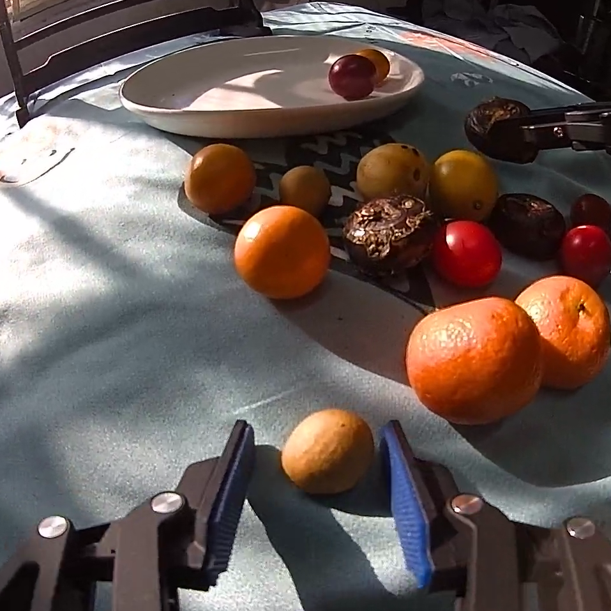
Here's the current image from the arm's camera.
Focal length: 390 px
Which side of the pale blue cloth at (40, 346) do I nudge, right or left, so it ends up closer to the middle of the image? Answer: left
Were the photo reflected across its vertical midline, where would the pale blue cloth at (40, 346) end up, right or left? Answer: right
